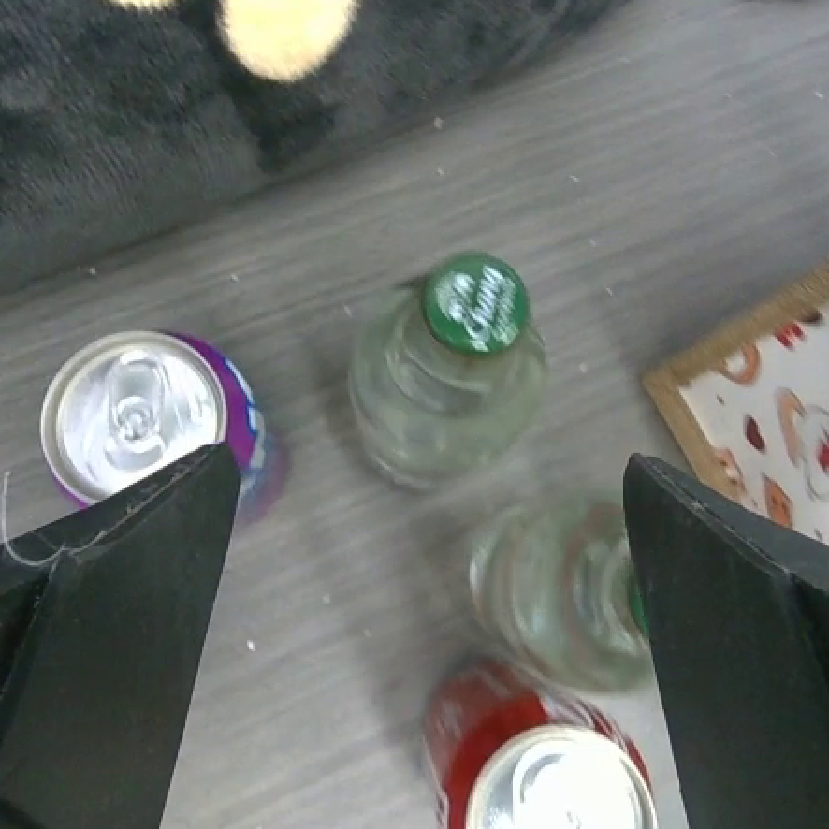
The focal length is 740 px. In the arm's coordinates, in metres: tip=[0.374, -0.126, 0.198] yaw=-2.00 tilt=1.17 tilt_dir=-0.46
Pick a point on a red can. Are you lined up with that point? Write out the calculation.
Red can: at (538, 773)
Spot straight below the gripper: (399, 536)
Gap right in the picture: about 0.036 m
Gap up in the picture: about -0.073 m
Picture right, in the arm's axes = (cos(yaw), sin(yaw)) = (cos(-2.00), sin(-2.00)) = (-0.416, -0.909)
Picture up, in the arm's axes = (-sin(yaw), cos(yaw)) = (0.909, -0.416)
Move = gap right * picture right + gap up * picture up = 0.036 * (-0.416, -0.909) + (-0.073) * (0.909, -0.416) = (-0.081, -0.002) m
New position = tip + move = (0.374, -0.126) + (-0.081, -0.002) = (0.293, -0.128) m
Length of the move = sqrt((-0.081)^2 + (-0.002)^2) = 0.081 m
Lined up (within 0.02 m)? 0.081 >= 0.02, so no
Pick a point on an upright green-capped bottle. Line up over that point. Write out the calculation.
Upright green-capped bottle: at (450, 371)
Spot straight below the gripper: (399, 536)
Gap right in the picture: about 0.007 m
Gap up in the picture: about 0.032 m
Picture right, in the arm's axes = (cos(yaw), sin(yaw)) = (cos(-2.00), sin(-2.00)) = (-0.416, -0.909)
Picture up, in the arm's axes = (-sin(yaw), cos(yaw)) = (0.909, -0.416)
Move = gap right * picture right + gap up * picture up = 0.007 * (-0.416, -0.909) + 0.032 * (0.909, -0.416) = (0.026, -0.020) m
New position = tip + move = (0.374, -0.126) + (0.026, -0.020) = (0.400, -0.146) m
Length of the move = sqrt(0.026^2 + (-0.020)^2) = 0.033 m
Lined up already (within 0.02 m)? 0.033 >= 0.02, so no
